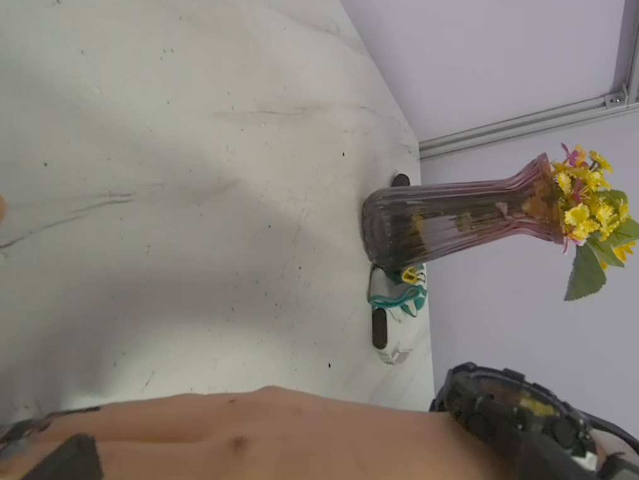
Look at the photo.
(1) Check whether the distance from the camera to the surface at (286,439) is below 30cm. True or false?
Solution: True
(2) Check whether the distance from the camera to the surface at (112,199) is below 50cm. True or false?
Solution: True
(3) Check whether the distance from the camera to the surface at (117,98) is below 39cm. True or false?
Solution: True
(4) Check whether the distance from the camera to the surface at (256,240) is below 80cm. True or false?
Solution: True
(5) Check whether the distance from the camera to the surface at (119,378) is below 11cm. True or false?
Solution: False
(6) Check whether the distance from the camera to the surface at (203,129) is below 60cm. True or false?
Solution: True
